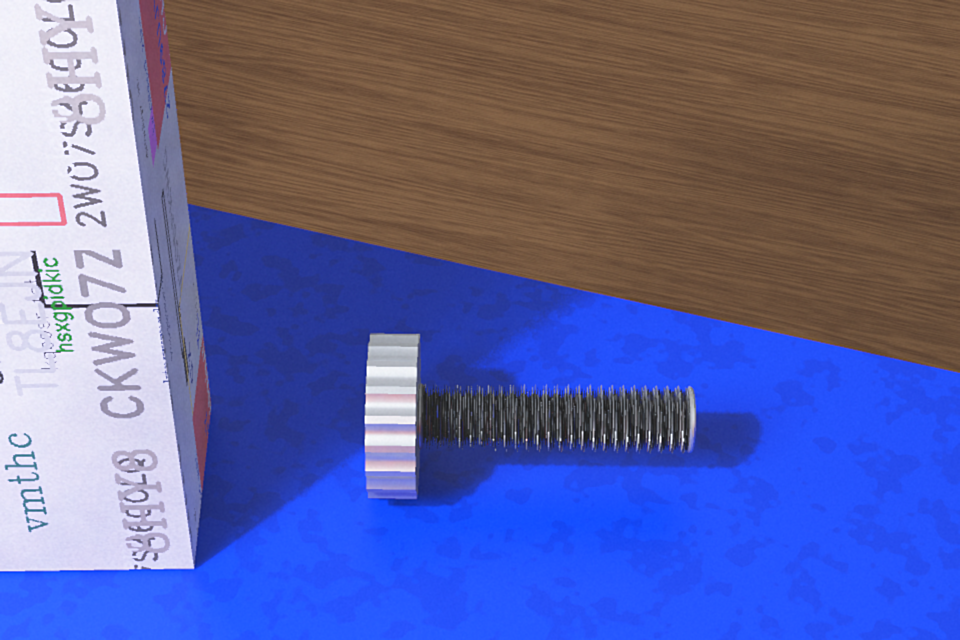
<question>Which one's further back, the spot at (16, 149) or the bolt at (500, 417)?</question>
<answer>the bolt at (500, 417)</answer>
<question>Answer this for the image: the spot at (602, 133) closer to the camera than the spot at (460, 402)? Write 1 for yes and 0 for no.</question>
<answer>0</answer>
<question>how far away is the spot at (169, 146) from the camera in this shot</question>
<answer>40.9 cm</answer>
<question>Depth reading at the spot at (8, 283)?</question>
<answer>38.4 cm</answer>
<question>Estimate the camera's range to the spot at (167, 437).</question>
<answer>41.4 cm</answer>
<question>Kindly provide the distance between the spot at (169, 146) and the bolt at (500, 417).</question>
<answer>10.0 cm</answer>
<question>i need the depth for the spot at (27, 187)</question>
<answer>36.8 cm</answer>
